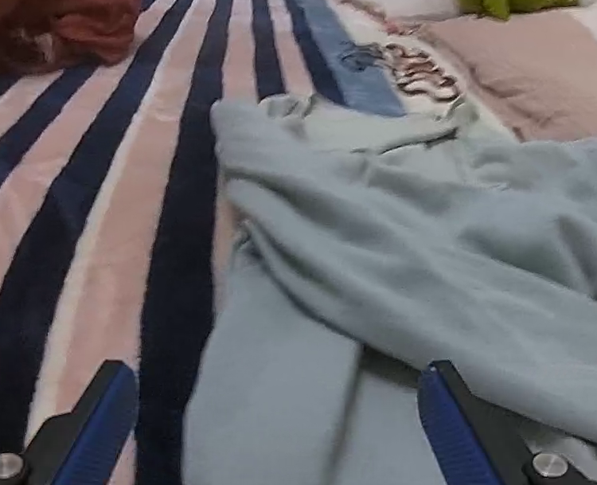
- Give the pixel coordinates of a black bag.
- No black bag in this image.
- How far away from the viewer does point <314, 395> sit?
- 17.4 centimetres.
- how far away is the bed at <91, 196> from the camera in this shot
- 27.5 centimetres.
